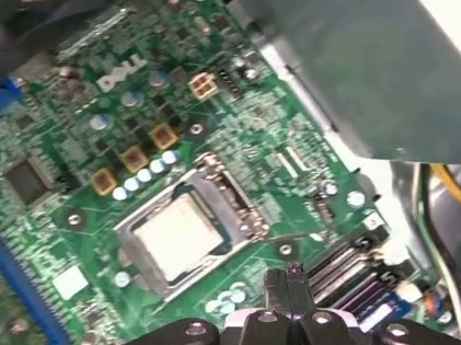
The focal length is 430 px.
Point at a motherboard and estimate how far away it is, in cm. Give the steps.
Pixel: (152, 171)
Endpoints: (35, 321), (322, 134)
Span in pixels = √((322 - 35)² + (321 - 134)²) = 343 px
Actual span ≈ 16.3 cm
Depth = focal length × actual span / span in pixels = 430 × 16.3 / 343 = 20.4 cm
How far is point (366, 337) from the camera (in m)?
0.10
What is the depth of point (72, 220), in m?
0.21
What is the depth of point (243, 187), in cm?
21.8
